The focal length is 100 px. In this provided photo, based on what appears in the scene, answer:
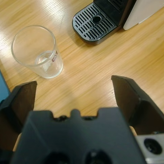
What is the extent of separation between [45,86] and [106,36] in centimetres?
17.2

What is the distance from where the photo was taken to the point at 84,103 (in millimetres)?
218

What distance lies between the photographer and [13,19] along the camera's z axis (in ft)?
0.871

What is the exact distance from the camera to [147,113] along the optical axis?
2.90 inches

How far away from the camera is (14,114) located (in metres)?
0.070

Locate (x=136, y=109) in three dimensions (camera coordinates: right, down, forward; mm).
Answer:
(41, 21, 79)

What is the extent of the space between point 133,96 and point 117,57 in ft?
0.577

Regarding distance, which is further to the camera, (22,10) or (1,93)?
(22,10)

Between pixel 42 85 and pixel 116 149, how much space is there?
0.214m

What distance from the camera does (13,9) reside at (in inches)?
10.74

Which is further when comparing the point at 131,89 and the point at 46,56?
the point at 46,56

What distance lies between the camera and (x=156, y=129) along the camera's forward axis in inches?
2.60

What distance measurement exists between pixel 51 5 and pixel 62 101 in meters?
0.252

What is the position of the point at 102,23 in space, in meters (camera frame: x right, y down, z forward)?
(0.043, -0.127, 0.231)

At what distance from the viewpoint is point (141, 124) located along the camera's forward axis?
80 mm

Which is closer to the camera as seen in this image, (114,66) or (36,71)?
(36,71)

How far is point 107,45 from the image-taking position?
0.810ft
